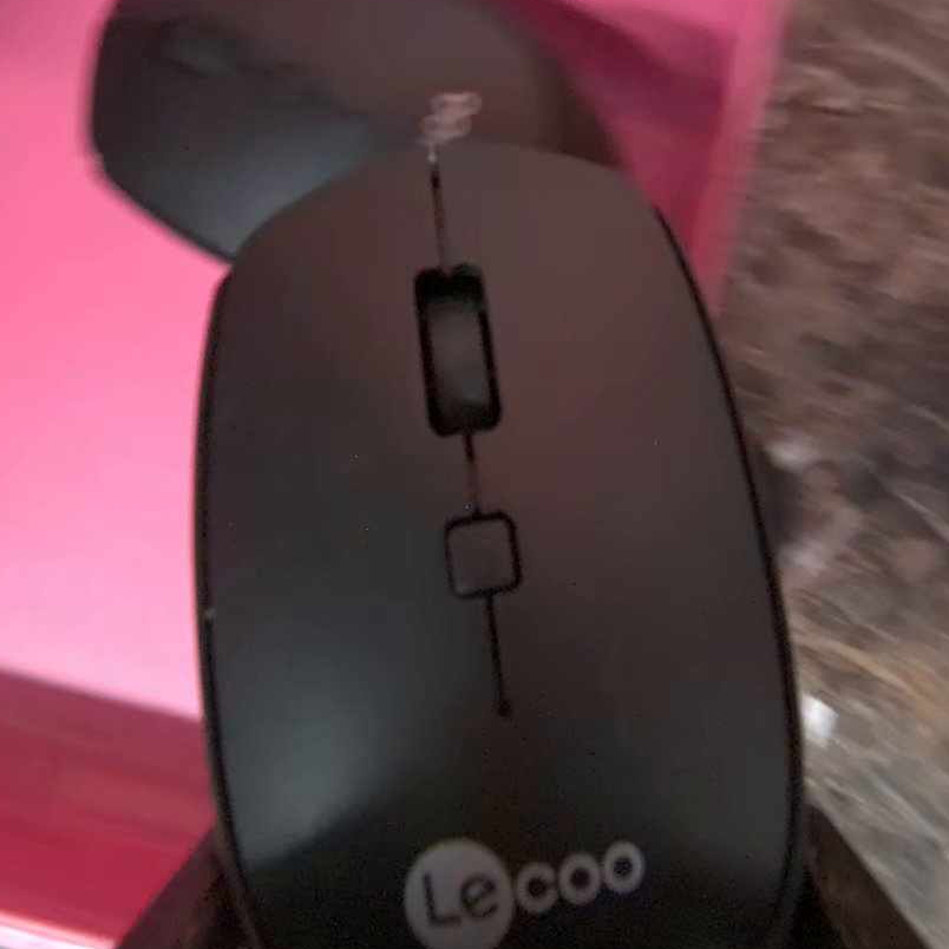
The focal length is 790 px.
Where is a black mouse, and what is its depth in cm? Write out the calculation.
Position in the image: (287, 37)
Opposite edges: (92, 116), (542, 3)
Size in pixels = sqrt((542 - 92)^2 + (116 - 3)^2) = 464 px
Actual size ≈ 8.4 cm
Depth = focal length * actual size / size in pixels = 790 * 8.4 / 464 = 14.3 cm
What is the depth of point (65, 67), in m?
0.159
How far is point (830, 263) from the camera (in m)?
0.164
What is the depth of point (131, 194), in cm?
13.8
